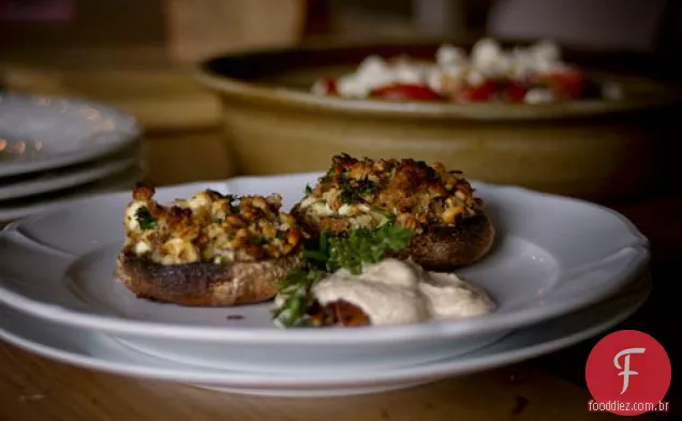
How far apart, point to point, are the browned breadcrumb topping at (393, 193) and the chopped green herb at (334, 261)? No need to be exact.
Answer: About 0.06 m.
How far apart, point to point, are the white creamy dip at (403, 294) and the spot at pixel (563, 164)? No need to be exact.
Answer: About 0.24 m.
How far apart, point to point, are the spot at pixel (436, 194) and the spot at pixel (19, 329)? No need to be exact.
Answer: About 0.17 m.
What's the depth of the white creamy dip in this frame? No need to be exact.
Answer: About 0.49 m.
